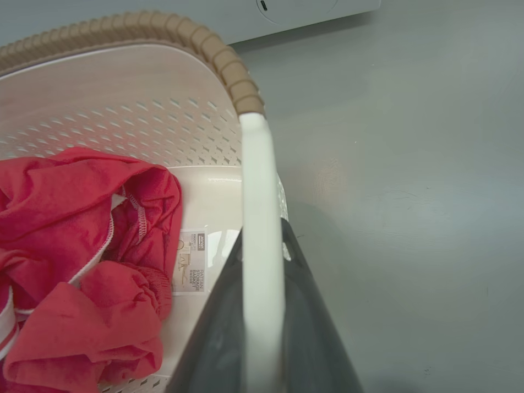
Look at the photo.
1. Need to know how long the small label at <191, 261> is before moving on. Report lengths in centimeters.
4.9
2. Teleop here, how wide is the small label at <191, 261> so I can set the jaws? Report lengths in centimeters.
2.5
